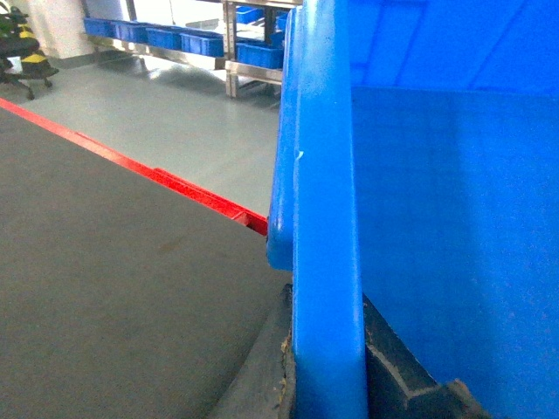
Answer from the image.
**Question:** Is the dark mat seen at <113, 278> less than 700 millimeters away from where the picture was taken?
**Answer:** yes

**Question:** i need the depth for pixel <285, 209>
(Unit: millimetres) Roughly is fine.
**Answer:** 98 millimeters

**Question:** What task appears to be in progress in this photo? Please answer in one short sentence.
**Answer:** The gripper appears to be handling a large blue container at its rim.

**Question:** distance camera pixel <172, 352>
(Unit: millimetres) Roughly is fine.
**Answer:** 360 millimeters

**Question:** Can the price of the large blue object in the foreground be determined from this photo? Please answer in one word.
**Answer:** No.

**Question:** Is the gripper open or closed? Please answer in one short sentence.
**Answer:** The gripper appears to be closed around the blue rim, although its fingers are partly hidden.

